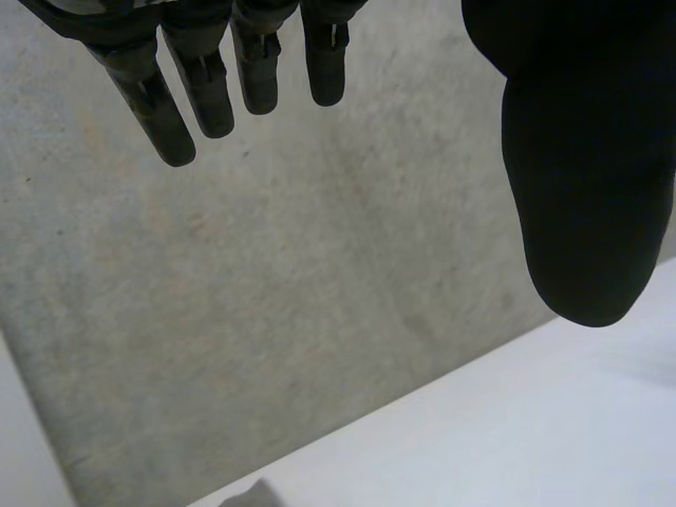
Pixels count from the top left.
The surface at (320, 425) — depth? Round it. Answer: The camera's distance to the surface at (320, 425) comes out to 69 cm.
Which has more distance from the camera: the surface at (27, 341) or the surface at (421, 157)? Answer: Comparing the surface at (27, 341) and the surface at (421, 157), the more distant object is the surface at (421, 157).
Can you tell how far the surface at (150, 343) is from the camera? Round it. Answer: From where the picture was taken, the surface at (150, 343) is about 65 cm away.
